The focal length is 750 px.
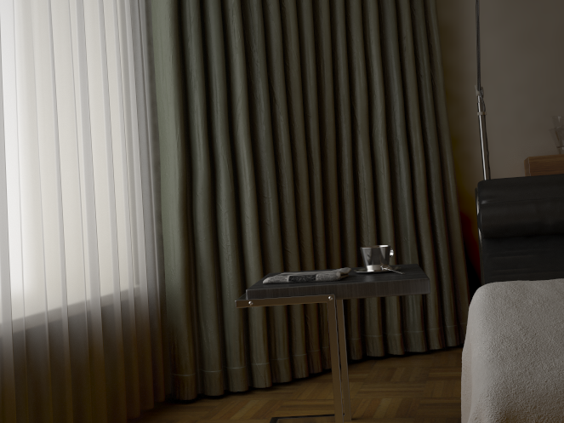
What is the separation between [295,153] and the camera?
10.9 ft

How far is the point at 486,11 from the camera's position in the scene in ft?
12.7

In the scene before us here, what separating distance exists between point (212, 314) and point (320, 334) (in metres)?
0.56

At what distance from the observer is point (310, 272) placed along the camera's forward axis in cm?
231

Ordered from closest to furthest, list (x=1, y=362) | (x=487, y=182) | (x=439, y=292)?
(x=1, y=362)
(x=487, y=182)
(x=439, y=292)

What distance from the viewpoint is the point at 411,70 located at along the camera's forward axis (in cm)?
363

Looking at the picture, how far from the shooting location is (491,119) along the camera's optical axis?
389 centimetres

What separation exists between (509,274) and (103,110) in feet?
5.03

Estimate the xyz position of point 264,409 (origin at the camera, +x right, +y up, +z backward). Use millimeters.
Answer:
(-61, -733, -2854)

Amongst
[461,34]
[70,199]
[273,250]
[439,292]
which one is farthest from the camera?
[461,34]

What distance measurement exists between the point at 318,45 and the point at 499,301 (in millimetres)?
1963

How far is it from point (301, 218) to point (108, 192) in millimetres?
967

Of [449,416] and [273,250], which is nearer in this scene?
[449,416]

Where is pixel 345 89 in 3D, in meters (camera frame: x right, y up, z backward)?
(0.30, 0.57, -3.47)

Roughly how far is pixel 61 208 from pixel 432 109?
2019 millimetres

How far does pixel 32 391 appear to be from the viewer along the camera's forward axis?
7.28 feet

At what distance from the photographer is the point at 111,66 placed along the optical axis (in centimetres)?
274

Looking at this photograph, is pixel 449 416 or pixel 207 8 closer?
pixel 449 416

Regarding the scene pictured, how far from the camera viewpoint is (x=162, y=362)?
296 centimetres

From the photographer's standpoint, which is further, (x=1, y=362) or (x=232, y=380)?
(x=232, y=380)

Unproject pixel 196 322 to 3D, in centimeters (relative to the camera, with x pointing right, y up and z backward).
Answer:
(-35, -45, -312)

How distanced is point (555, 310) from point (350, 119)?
194 cm

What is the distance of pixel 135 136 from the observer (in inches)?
112
